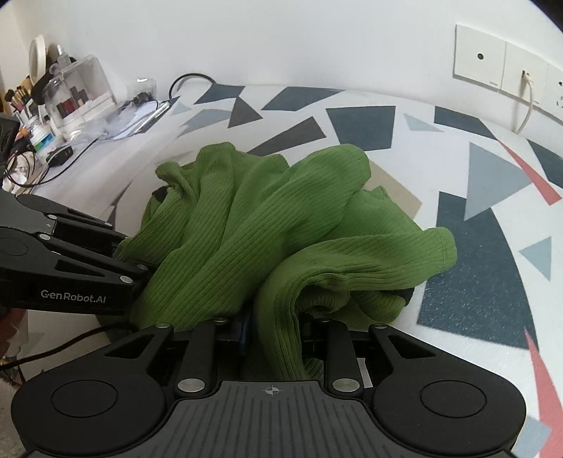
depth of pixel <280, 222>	11.3 cm.
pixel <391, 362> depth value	6.1 cm.
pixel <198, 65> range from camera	47.7 cm.
